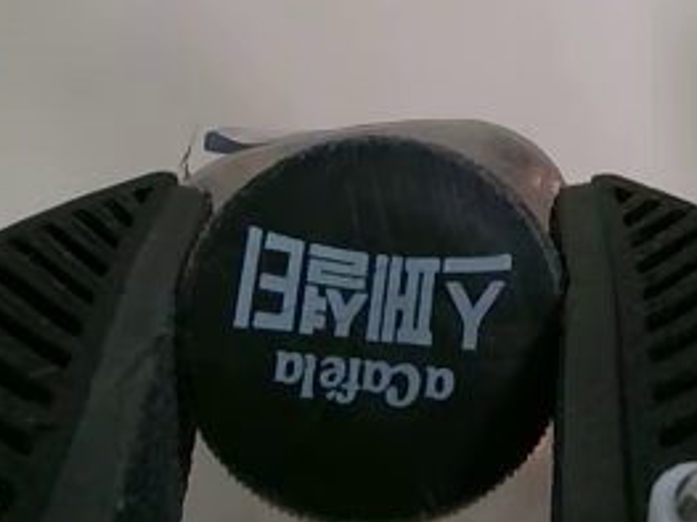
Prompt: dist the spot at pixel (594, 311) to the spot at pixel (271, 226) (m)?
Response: About 0.033 m

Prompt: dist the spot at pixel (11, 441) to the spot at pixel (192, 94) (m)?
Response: About 0.232 m

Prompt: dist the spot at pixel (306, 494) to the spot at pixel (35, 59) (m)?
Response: About 0.243 m

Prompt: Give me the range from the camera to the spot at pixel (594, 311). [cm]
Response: About 10.0 cm

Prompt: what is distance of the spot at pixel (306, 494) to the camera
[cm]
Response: About 10.7 cm

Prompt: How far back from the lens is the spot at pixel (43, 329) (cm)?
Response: About 10.0 cm

